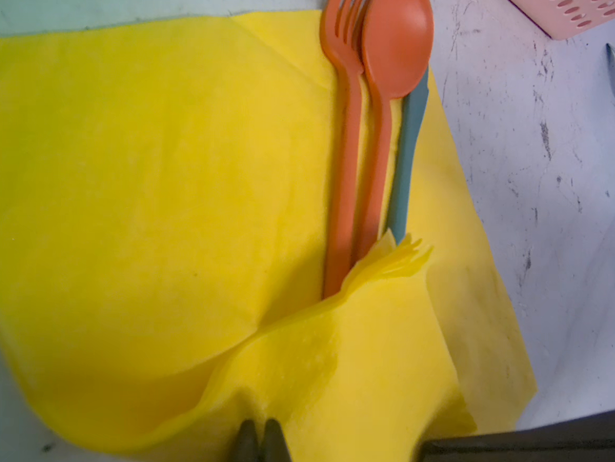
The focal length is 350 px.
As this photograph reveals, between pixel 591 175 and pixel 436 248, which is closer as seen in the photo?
pixel 436 248

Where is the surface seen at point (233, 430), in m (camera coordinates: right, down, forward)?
(-0.019, 0.047, 0.088)

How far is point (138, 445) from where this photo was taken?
0.243 ft

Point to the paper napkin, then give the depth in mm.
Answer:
(122, 175), 81 mm

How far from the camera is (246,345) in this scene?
94 mm

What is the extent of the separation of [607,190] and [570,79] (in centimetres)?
11.1

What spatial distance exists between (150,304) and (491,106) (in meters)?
0.231

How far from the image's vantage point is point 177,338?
85mm

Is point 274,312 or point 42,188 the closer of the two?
point 42,188

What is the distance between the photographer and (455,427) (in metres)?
0.143

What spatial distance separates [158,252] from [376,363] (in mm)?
76

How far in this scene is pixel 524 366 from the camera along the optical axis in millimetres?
215

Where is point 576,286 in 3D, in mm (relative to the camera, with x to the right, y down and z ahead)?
(199, 39, 295)

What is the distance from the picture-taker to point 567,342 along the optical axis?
26.7 cm

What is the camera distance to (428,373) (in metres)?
0.133

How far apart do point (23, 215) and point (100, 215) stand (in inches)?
0.58

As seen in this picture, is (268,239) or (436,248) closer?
(268,239)

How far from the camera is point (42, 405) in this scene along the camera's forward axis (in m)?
0.066
